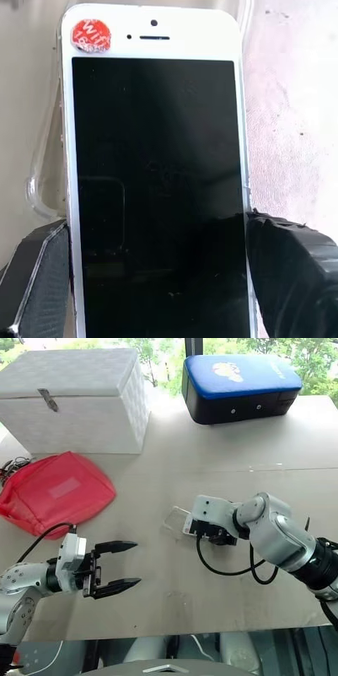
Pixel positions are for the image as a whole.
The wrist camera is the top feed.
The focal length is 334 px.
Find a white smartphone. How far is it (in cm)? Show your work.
Pixel: (154, 168)
Edge pixels: (67, 207), (247, 197)
Span in the image = sqrt((247 - 67)^2 + (207 - 197)^2) = 180 px
True span: about 5.3 cm
Distance from the camera = focal length * true span / span in the image = 334 * 5.3 / 180 = 9.8 cm
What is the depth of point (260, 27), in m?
0.120
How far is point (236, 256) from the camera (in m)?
0.098
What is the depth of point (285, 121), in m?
0.123
